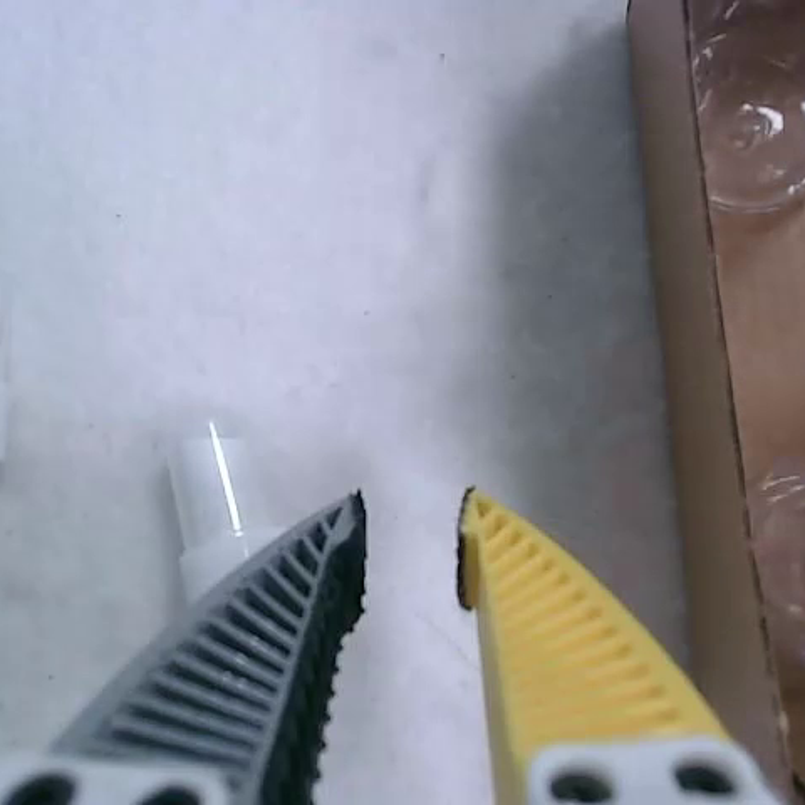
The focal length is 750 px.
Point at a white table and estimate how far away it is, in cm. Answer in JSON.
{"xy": [223, 168], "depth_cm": 18.1}
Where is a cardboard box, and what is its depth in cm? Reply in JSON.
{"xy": [676, 336], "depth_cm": 14.5}
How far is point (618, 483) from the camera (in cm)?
15.9
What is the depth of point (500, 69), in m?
0.179
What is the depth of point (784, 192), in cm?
16.5
